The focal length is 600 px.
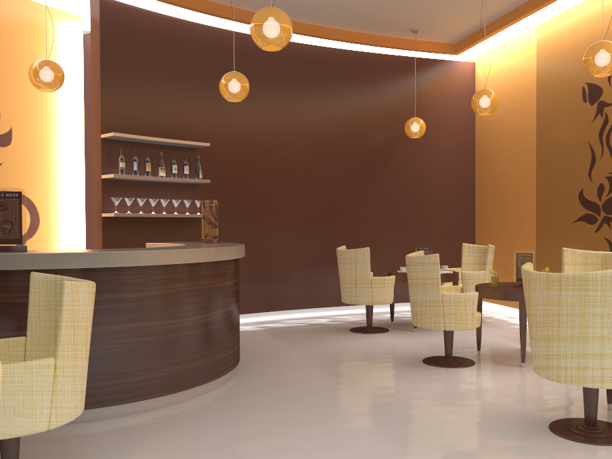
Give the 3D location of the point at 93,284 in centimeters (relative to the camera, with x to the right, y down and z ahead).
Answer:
(-102, 27, 291)

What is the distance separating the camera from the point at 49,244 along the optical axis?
23.0 ft

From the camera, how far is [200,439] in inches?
140

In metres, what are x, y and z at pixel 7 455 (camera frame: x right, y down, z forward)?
(-1.41, 1.07, 2.86)

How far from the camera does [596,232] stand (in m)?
6.80

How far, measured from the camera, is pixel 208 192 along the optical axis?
7.65 metres

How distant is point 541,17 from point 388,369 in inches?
200

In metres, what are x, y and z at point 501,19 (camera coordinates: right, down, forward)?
(2.57, -2.76, 7.86)

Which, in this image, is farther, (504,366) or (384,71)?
(384,71)

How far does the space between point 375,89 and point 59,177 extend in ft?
14.8

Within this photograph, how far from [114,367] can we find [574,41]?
634 centimetres

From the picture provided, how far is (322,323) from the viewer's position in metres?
7.77

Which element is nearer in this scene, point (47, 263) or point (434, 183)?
point (47, 263)

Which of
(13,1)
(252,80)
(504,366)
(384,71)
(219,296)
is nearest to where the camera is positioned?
(219,296)

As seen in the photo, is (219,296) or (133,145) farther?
(133,145)

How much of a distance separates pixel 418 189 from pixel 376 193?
70 centimetres

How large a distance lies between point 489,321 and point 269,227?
10.4 feet

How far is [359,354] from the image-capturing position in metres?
5.86

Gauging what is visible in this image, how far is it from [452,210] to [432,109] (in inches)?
62.2

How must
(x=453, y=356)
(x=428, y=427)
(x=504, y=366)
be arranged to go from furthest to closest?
(x=453, y=356) → (x=504, y=366) → (x=428, y=427)

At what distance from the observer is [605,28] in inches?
262

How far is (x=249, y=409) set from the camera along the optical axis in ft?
13.5

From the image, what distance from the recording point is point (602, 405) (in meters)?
4.10
